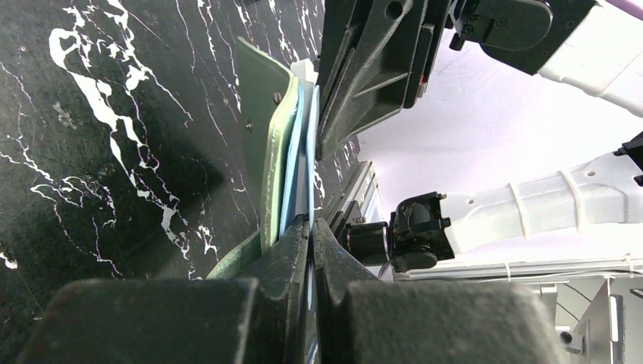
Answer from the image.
The depth of pixel (477, 76) is 59.7 centimeters.
Between pixel (114, 75) and pixel (472, 51), the greater distance from the camera belongs to pixel (472, 51).
For pixel (128, 261) versus pixel (514, 93), closer to the camera is pixel (128, 261).
